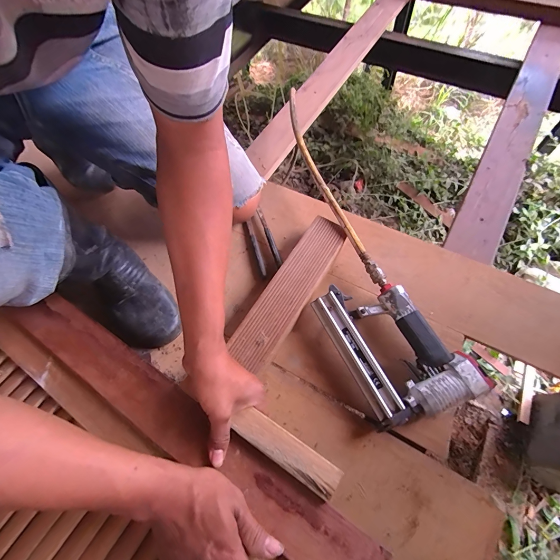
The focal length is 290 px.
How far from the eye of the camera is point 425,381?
415 millimetres

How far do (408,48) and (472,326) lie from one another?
1.116 meters

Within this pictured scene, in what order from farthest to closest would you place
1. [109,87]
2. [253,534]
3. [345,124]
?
[345,124]
[109,87]
[253,534]

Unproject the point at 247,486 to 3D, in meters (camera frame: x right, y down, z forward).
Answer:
(-0.038, 0.236, 0.334)

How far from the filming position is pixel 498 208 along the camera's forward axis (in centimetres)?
60.5

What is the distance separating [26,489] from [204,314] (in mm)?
200

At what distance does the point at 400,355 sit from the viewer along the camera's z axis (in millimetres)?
469

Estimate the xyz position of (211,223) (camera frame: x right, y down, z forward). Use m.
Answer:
(-0.077, -0.064, 0.329)

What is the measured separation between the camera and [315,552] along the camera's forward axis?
0.998ft

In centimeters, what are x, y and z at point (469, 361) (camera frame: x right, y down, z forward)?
(26.6, 11.5, 41.2)

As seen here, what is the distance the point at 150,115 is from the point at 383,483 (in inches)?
23.64

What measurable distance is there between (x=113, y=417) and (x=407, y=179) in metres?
1.956

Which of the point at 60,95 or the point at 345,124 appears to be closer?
the point at 60,95

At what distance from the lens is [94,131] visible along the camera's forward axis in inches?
14.38

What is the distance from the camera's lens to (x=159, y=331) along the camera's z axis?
49.1cm

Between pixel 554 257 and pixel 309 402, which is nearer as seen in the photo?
pixel 309 402

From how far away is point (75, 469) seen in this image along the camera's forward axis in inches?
10.12

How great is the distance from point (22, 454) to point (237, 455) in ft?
0.671

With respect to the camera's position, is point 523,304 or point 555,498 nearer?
point 523,304

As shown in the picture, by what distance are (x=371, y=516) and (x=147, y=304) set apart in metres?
0.455

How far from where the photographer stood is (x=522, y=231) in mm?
1605

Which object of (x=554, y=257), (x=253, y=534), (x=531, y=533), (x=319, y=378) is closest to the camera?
(x=253, y=534)

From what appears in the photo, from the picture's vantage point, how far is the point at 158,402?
0.383 metres
